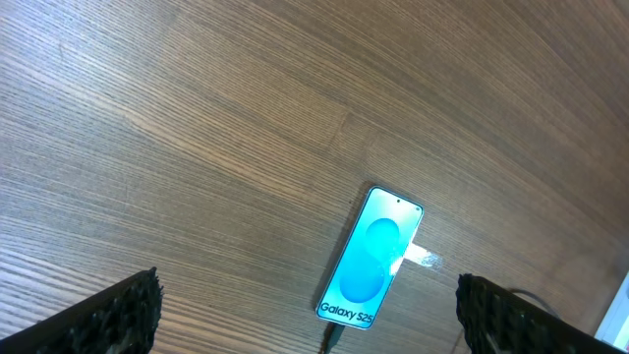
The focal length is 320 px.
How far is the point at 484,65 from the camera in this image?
0.347m

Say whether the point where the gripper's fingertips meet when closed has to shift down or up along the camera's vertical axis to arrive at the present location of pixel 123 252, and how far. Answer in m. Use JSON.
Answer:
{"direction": "down", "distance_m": 0.028}

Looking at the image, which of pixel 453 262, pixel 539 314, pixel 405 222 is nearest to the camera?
pixel 539 314

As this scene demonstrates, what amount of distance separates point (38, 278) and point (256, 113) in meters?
0.216

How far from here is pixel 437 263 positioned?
0.370m

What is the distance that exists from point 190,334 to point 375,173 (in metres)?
0.234

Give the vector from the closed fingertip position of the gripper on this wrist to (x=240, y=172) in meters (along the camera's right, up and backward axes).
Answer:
(-0.066, 0.038, -0.188)

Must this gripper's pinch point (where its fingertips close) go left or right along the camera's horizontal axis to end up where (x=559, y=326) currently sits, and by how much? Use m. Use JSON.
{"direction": "right", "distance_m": 0.050}

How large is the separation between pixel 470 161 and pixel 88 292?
1.290 ft

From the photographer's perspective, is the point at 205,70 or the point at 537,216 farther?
the point at 537,216

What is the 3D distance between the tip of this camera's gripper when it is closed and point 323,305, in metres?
0.246

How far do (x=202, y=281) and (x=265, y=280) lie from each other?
0.189ft

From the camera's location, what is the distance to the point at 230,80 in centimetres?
26.9

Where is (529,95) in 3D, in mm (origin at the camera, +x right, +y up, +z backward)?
(253, 97, -374)

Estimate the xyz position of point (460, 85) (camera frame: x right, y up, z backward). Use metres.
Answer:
(0.156, 0.100, -0.341)

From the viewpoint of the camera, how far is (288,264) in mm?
311

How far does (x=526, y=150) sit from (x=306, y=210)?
0.285 metres

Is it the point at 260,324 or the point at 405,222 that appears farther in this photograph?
the point at 405,222

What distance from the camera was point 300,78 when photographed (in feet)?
0.941

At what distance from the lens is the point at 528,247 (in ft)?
1.355

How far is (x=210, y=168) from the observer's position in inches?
10.82

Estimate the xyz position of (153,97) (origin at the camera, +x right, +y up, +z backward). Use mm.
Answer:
(-129, 64, -253)

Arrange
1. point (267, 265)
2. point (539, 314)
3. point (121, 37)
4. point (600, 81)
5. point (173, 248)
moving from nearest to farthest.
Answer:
point (539, 314) → point (121, 37) → point (173, 248) → point (267, 265) → point (600, 81)

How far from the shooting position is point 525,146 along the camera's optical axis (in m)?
0.384

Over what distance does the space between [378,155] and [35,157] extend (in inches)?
11.28

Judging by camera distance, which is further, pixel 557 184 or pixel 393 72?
pixel 557 184

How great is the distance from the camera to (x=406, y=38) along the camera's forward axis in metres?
0.314
